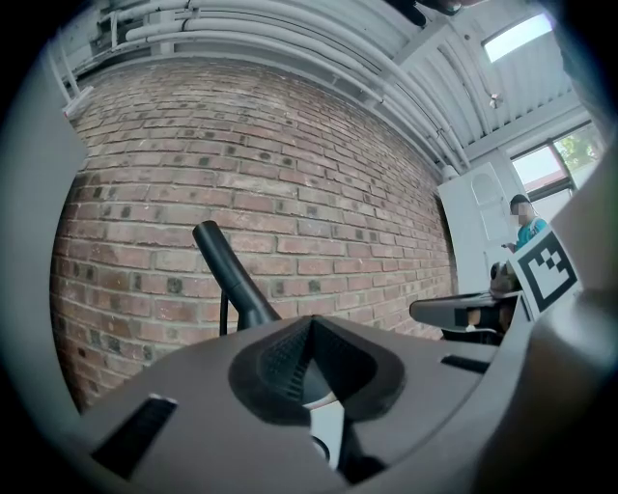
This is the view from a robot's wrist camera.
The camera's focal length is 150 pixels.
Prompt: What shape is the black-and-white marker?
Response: It is square.

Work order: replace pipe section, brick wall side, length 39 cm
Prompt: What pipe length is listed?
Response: 39 cm

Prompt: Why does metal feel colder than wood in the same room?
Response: Metal conducts heat away from your skin faster than wood does.

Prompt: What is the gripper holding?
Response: A pale grey, smooth-looking piece shows between its dark fingers, but it isn't clear whether it is being held or what it is.

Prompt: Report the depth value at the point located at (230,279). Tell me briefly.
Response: The depth is 18.3 cm.

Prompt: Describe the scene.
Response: A wide fisheye view shows an indoor space with a large brick wall and pale pipes running beneath a ribbed ceiling. Dark gripper parts and a black tube are in the foreground. On the right are a person in a cap, a window and a black-and-white square marker.

